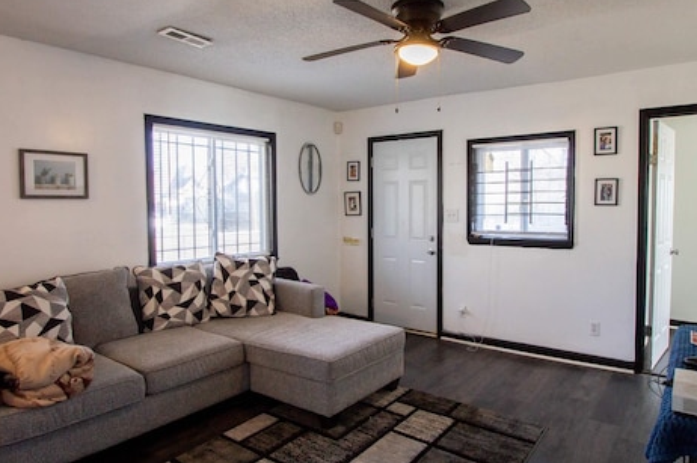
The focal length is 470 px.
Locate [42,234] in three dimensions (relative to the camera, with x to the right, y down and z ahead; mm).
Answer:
(-1981, 19, 3254)

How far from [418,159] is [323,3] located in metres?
2.53

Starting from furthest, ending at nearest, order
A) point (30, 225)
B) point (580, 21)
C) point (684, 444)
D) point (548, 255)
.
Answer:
point (548, 255) > point (30, 225) > point (580, 21) > point (684, 444)

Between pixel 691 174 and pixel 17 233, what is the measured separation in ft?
19.2

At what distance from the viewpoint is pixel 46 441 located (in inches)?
91.7

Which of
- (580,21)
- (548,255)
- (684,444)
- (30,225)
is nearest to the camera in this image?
(684,444)

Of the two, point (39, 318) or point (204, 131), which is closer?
point (39, 318)

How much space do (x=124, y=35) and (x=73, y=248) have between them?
1.46 meters

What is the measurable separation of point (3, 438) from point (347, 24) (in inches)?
103

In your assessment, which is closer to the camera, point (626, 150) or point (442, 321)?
point (626, 150)

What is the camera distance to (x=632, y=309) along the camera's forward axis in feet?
11.8

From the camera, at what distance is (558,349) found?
400 centimetres

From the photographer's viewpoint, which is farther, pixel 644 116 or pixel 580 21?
pixel 644 116

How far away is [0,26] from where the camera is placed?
289cm

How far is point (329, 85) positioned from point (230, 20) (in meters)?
1.51

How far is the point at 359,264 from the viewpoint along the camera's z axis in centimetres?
534

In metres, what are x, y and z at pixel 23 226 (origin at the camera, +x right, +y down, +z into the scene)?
(-2.05, -0.03, 3.17)

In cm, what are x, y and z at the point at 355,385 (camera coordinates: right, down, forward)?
(5, 96, 296)

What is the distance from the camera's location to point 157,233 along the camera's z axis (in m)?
3.88

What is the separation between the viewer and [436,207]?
468cm

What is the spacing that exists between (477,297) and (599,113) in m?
1.93

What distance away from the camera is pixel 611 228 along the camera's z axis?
3689 mm

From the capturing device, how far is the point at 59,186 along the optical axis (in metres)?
3.31
